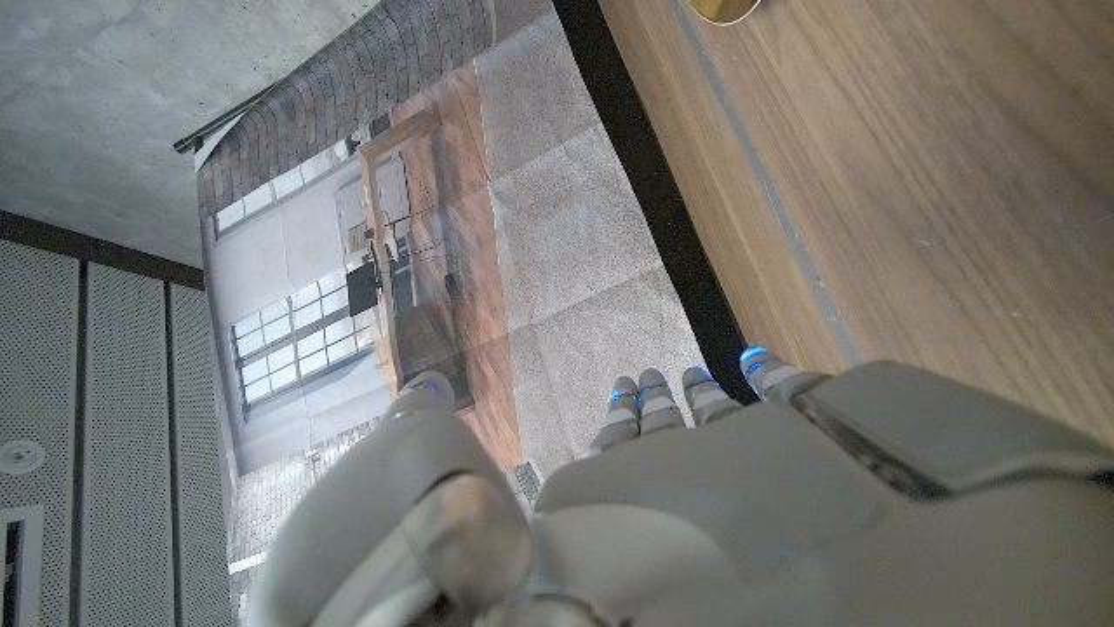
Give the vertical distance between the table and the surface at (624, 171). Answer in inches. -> around 2.6 inches
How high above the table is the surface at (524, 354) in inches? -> around 11.0 inches
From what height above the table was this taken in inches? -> around 4.9 inches
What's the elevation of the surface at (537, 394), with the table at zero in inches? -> around 10.8 inches
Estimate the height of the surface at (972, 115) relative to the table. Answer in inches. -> around 0.0 inches
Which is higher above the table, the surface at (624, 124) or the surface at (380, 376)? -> the surface at (380, 376)
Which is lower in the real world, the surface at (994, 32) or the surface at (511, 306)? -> the surface at (994, 32)
